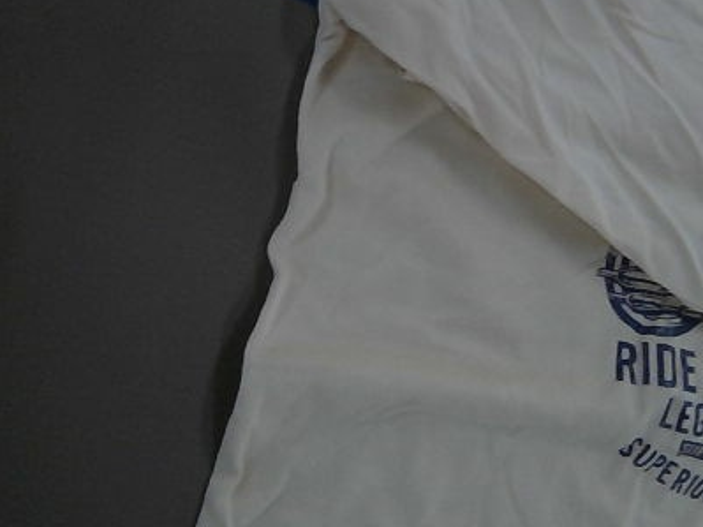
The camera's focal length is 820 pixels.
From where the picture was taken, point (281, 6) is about 28 centimeters away.
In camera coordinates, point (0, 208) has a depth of 27 centimeters.
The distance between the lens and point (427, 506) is 30 centimeters.
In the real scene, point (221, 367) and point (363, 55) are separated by 12 centimeters, point to point.
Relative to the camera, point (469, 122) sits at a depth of 29 centimeters.
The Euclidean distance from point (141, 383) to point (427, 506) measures 11 centimeters.
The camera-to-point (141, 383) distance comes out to 28 centimeters.
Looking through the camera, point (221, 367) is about 28 centimeters away.
